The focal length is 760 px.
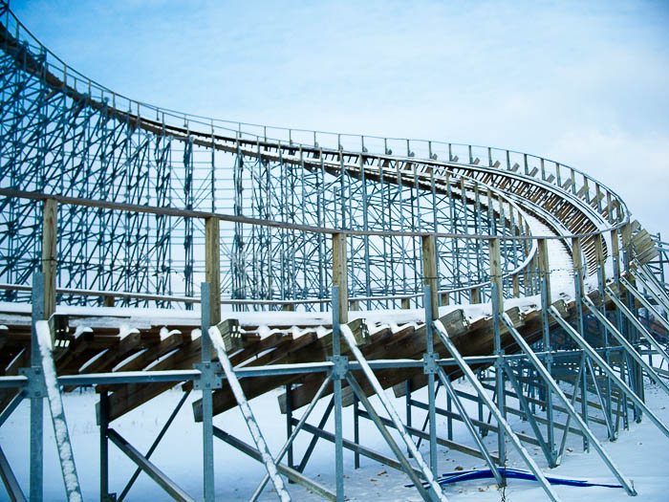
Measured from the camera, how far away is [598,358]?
816 cm

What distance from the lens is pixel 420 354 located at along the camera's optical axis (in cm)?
867

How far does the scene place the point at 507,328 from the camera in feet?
26.8

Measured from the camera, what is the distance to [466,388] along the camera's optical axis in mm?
21703

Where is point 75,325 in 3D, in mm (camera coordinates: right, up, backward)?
(-1811, -520, -5316)

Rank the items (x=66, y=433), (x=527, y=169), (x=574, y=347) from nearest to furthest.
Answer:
(x=66, y=433) → (x=574, y=347) → (x=527, y=169)

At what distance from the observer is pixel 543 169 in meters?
23.1

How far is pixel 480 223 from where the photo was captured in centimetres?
1908

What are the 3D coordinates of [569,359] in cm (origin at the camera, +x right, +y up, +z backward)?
(407, -187, -1321)

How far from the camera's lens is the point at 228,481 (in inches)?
384

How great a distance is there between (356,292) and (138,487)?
12.3m

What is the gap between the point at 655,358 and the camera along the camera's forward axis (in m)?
33.5

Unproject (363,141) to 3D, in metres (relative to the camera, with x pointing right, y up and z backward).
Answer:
(0.87, 3.25, -22.73)

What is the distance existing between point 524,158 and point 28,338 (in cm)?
2066

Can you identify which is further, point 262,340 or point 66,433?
point 262,340

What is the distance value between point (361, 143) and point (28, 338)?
17.9 metres

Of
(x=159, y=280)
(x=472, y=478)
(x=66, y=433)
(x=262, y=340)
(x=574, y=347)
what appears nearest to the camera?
(x=66, y=433)

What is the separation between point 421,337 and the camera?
7453mm

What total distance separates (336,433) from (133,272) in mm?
12788

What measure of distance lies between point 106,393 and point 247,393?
132 centimetres

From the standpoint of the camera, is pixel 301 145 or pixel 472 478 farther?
pixel 301 145

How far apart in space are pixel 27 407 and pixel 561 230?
44.8 feet

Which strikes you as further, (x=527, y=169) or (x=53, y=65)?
(x=527, y=169)
